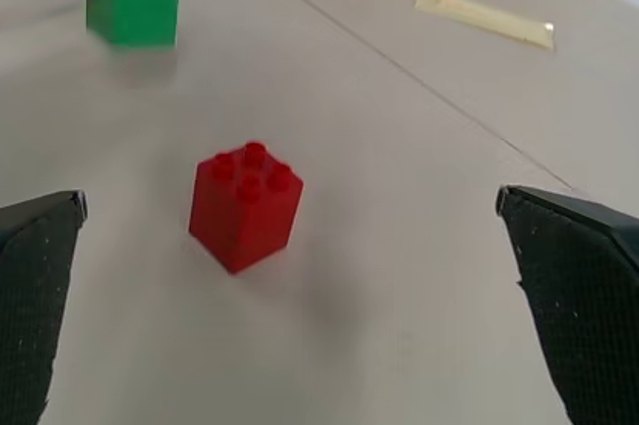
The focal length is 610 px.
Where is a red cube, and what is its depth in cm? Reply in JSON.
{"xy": [242, 204], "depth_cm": 23.0}
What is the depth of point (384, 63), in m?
0.437
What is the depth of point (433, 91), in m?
0.416
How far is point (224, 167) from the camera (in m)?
0.238
